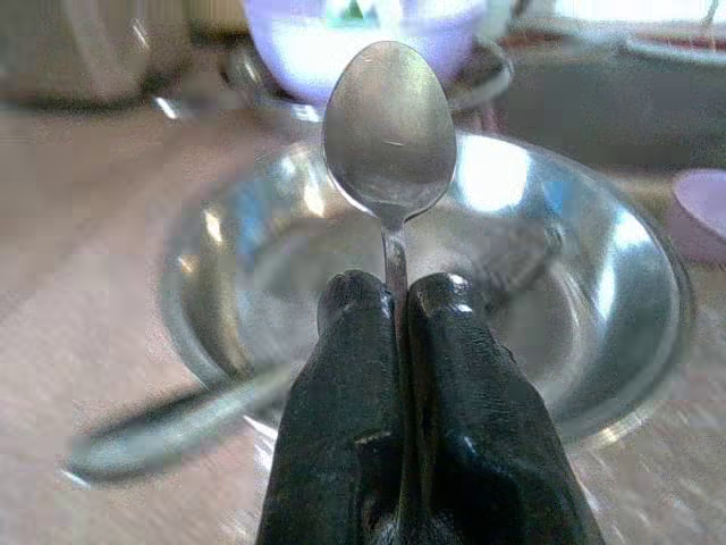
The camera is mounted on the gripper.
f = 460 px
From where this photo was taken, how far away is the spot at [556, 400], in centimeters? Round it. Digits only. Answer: 14
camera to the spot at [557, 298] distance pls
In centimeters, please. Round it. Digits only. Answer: 17
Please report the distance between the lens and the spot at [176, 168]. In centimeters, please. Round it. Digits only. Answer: 24
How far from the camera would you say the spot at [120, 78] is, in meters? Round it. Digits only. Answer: 0.29
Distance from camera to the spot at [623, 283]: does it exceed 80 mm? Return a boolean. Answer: true
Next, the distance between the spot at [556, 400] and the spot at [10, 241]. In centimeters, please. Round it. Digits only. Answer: 23
